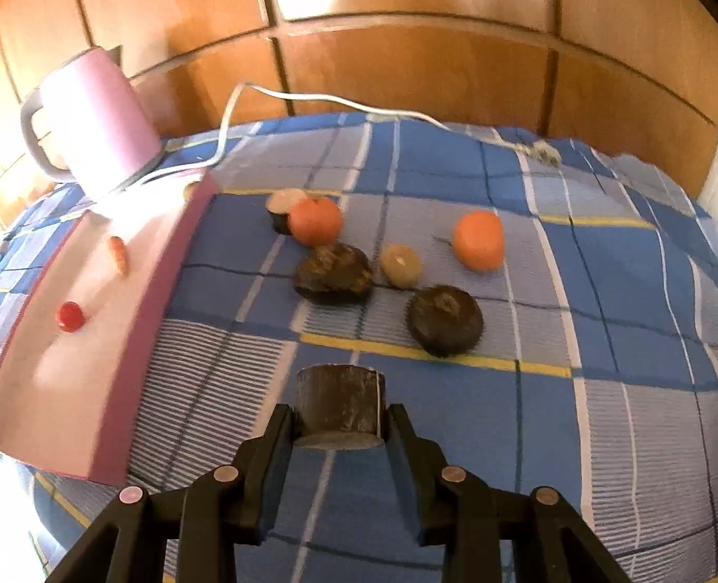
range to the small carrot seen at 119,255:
23 centimeters
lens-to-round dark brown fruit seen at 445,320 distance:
16 centimeters
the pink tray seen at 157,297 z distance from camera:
19 centimeters
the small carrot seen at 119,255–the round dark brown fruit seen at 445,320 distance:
27 centimeters
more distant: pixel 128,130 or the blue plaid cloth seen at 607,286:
pixel 128,130
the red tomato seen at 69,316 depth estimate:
18 centimeters
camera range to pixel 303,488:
12 centimeters
